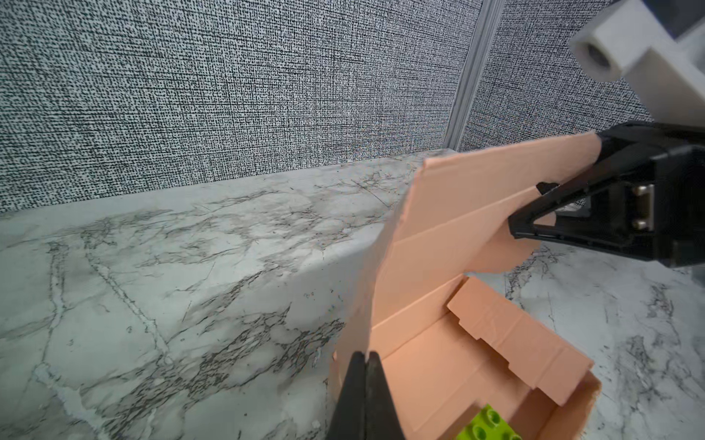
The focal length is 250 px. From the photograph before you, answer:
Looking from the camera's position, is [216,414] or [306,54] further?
[306,54]

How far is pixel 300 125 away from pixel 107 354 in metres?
0.416

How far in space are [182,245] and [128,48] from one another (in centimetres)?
25.5

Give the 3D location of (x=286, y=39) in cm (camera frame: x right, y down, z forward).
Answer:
(-12.8, -29.0, 41.0)

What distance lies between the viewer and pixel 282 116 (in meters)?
0.461

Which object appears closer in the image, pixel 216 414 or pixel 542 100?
pixel 216 414

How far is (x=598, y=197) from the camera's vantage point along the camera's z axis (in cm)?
17.5

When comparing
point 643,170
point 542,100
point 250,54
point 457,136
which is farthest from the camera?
point 457,136

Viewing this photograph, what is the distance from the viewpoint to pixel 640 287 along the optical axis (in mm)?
320

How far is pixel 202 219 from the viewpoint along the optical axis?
0.319 m

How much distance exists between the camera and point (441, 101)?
0.690 metres

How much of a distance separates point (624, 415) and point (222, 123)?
0.573m

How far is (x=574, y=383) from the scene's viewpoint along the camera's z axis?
15.4 centimetres

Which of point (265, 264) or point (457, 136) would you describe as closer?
point (265, 264)

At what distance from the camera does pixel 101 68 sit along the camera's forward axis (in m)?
0.310

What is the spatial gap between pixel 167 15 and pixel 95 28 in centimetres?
7.8

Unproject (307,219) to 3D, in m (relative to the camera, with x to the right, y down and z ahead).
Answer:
(-0.079, -0.008, 0.348)

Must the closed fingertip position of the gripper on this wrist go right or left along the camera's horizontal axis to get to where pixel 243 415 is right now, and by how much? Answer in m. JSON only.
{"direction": "left", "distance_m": 0.078}

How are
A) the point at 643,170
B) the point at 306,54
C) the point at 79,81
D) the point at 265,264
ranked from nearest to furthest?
1. the point at 643,170
2. the point at 265,264
3. the point at 79,81
4. the point at 306,54

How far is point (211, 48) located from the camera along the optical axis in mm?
361

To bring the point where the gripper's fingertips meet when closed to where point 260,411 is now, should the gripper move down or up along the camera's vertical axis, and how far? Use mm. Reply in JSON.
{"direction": "down", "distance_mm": 66}

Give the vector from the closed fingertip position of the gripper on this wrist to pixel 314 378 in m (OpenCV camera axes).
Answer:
(-0.036, 0.057, 0.092)

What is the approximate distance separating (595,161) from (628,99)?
1.581 ft

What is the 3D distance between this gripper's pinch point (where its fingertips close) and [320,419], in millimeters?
105

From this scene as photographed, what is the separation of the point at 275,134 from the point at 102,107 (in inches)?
8.97

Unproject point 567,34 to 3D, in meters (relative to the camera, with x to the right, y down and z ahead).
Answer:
(0.427, -0.377, 0.516)

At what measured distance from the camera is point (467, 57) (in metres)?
0.661
